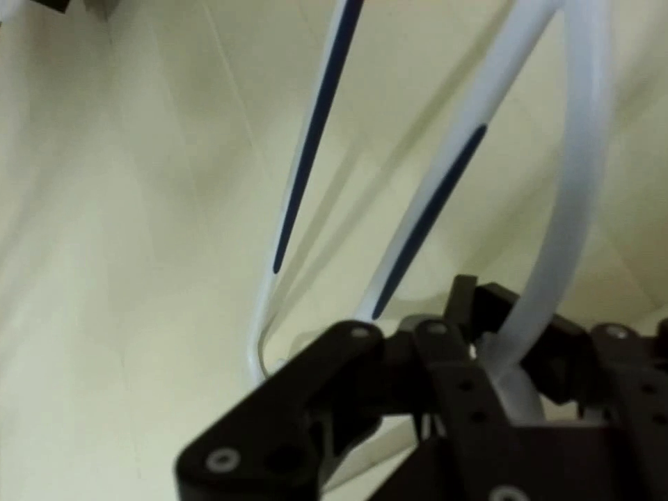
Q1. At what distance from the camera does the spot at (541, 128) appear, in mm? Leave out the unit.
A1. 232

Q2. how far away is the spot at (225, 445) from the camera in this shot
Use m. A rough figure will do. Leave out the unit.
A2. 0.09

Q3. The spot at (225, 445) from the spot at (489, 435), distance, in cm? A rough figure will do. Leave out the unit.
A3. 4

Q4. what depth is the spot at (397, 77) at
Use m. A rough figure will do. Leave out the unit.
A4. 0.30

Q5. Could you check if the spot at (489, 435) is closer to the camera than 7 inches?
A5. yes

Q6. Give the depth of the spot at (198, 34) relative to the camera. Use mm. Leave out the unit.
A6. 486

